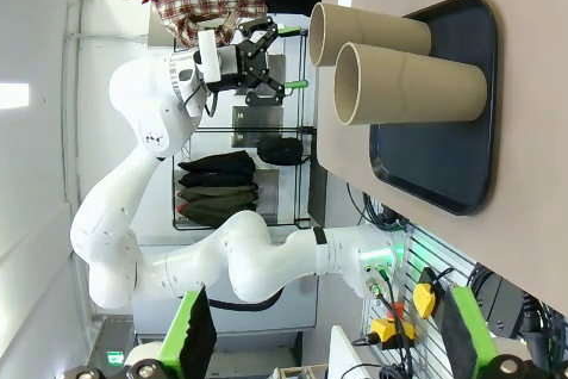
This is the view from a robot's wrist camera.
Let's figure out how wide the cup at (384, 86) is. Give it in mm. 72
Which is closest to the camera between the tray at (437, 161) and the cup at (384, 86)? cup
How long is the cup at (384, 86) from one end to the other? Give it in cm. 17.2
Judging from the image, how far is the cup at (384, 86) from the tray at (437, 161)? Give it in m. 0.196
